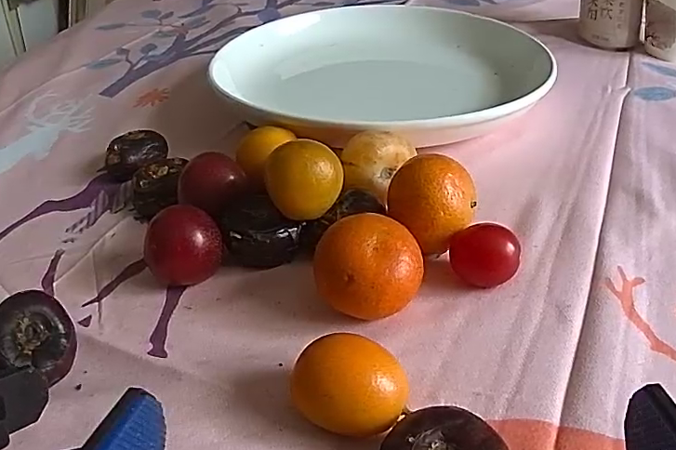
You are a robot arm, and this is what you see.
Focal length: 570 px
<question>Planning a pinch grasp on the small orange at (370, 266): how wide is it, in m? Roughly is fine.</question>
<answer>0.04</answer>
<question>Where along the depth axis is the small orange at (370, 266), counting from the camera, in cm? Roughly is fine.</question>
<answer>23</answer>
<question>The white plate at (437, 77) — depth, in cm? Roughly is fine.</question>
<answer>44</answer>
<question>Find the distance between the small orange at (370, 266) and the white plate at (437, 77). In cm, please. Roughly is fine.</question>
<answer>26</answer>
